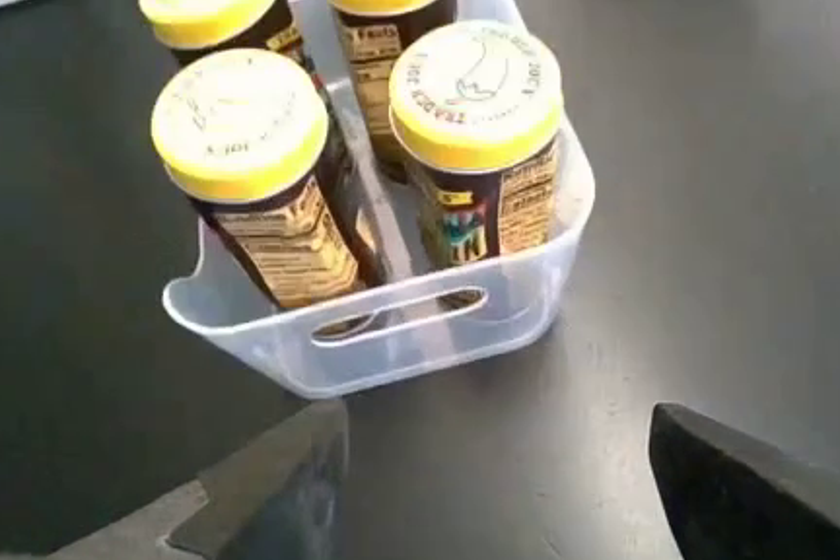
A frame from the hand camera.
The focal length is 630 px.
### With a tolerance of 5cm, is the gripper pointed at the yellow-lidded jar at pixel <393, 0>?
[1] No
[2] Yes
1

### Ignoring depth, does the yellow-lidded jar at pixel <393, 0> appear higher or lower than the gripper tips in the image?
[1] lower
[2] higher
2

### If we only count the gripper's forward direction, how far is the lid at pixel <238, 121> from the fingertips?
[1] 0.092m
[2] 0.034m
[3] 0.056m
1

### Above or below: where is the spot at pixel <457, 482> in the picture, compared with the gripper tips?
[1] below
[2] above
1

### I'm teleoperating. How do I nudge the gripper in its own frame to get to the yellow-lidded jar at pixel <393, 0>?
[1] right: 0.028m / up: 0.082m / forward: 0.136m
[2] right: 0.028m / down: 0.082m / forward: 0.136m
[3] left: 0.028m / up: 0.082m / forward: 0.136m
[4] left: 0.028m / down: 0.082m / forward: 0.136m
3

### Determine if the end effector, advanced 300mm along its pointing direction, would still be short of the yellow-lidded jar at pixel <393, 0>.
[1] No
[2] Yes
1

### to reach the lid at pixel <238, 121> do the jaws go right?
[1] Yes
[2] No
2

